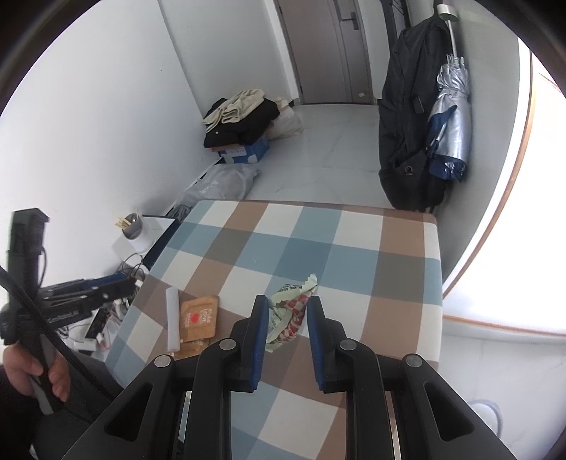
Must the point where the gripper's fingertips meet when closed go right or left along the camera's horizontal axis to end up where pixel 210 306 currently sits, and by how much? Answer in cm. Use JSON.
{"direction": "left", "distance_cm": 10.3}

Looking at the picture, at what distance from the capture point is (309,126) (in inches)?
65.09

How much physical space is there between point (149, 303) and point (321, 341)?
32.5 cm

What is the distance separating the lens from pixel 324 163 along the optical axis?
121.0 cm

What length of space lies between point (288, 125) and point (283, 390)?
164.2 cm

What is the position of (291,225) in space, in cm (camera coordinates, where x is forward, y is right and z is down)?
(32.7, 0.5, -3.0)

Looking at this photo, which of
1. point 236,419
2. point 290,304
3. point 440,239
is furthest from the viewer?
point 440,239

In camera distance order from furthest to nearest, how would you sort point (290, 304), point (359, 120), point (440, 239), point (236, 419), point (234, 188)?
point (359, 120), point (234, 188), point (440, 239), point (236, 419), point (290, 304)

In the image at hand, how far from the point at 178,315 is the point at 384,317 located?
0.263m

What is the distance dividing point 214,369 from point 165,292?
295 millimetres

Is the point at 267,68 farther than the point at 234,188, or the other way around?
the point at 267,68

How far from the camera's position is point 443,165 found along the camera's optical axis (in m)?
0.279

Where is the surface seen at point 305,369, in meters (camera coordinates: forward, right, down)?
(0.199, 0.017, 0.127)

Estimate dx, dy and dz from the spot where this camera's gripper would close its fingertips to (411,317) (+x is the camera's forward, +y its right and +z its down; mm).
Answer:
(72, 133, 41)

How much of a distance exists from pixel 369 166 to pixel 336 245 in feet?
3.345

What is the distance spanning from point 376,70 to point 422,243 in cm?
229.1

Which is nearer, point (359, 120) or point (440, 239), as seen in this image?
point (440, 239)

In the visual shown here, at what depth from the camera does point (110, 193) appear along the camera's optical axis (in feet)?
2.547

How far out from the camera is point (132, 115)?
744 mm

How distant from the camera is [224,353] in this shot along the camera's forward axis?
0.071 metres

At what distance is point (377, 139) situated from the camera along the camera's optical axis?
130.6 cm

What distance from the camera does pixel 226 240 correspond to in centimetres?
34.0

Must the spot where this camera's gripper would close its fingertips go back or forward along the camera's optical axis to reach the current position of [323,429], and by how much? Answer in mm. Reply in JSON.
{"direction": "forward", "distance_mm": 24}

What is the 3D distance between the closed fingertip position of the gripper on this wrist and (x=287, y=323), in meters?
0.015

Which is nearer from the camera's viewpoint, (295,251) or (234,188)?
(295,251)

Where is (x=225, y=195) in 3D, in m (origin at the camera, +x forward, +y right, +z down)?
(1.012, -0.303, -0.242)

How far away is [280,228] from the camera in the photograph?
32.9 cm
